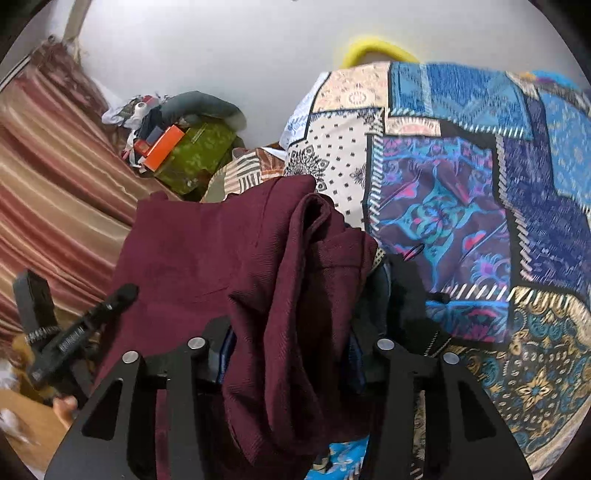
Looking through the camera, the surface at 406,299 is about 16.3 cm away.
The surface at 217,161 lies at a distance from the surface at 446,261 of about 135.6 cm.
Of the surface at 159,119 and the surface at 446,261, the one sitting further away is the surface at 159,119.
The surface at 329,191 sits 29.9 cm from the camera.
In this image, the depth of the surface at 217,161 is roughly 127.8 cm.
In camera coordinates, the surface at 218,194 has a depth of 85.0 cm.
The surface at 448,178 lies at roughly 20.2 cm from the camera.
